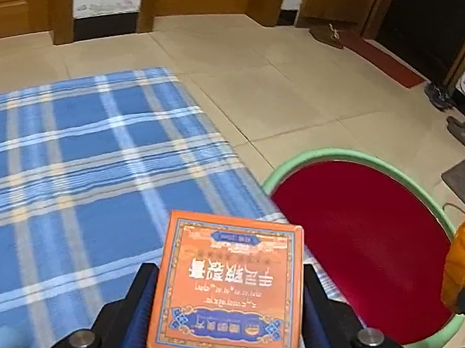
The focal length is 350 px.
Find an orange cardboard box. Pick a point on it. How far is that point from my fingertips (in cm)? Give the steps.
Where the fingertips would meet: pixel (230, 273), depth ≈ 13.1 cm
Orange cardboard box: pixel (227, 300), depth ≈ 9.9 cm
Forward = object depth - fingertip depth = 9.9 - 13.1 = -3.2 cm
Right of the fingertips ≈ -0.1 cm
Down from the fingertips ≈ 0.0 cm
Total distance = √(forward² + right² + down²) = √((-3.2)² + (-0.1)² + 0.0²) = 3.2 cm
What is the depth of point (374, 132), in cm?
151.8
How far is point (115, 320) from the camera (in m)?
0.084
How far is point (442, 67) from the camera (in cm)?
217.4
